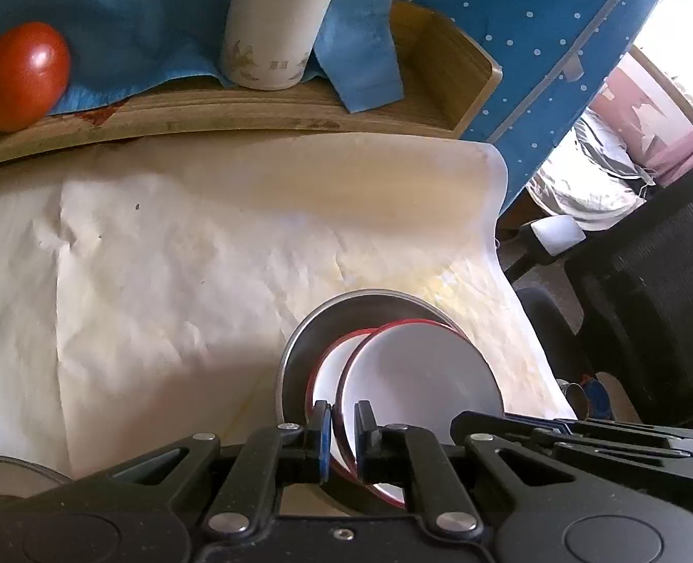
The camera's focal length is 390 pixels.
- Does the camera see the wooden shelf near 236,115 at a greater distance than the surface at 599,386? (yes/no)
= no
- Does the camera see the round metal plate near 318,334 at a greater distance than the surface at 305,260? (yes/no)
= no
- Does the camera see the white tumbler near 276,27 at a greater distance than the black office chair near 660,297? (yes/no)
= no
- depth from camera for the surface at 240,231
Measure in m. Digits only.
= 0.272
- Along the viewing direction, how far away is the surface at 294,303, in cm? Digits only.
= 25.8
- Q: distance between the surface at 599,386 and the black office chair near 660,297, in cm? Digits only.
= 26.8
